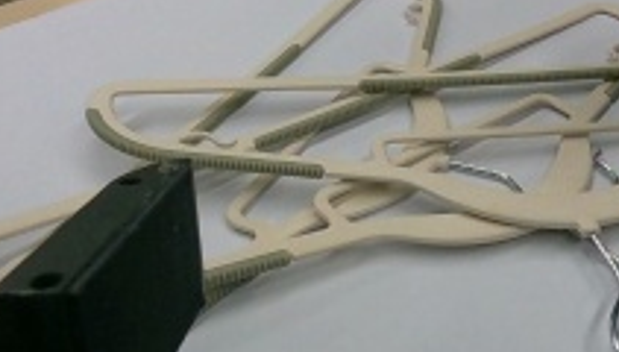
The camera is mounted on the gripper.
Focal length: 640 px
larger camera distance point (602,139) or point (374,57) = Point (374,57).
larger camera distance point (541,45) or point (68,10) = Point (68,10).
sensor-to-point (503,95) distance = 34.2 cm.
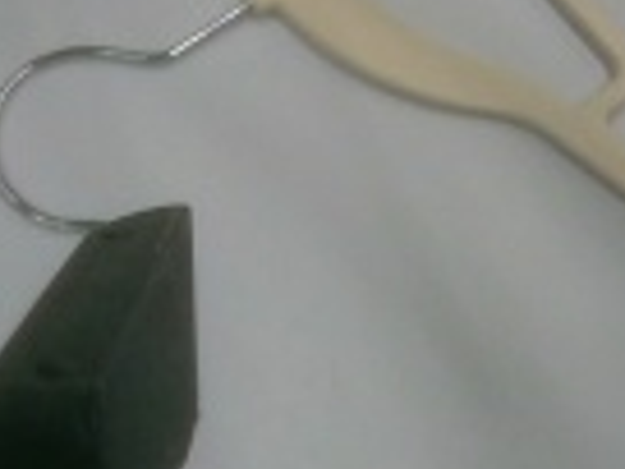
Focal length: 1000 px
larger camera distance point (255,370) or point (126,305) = Point (255,370).
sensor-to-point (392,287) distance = 23.8 cm.
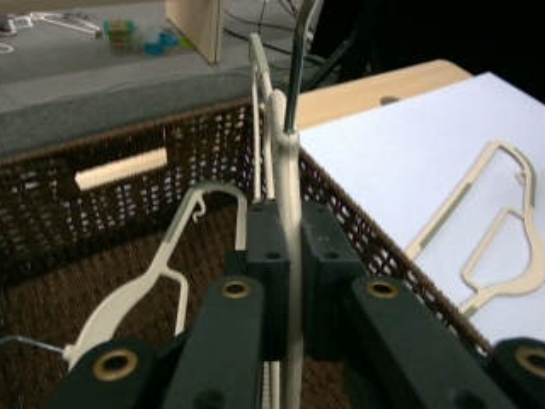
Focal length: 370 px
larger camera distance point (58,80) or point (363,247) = Point (58,80).
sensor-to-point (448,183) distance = 46.6 cm.
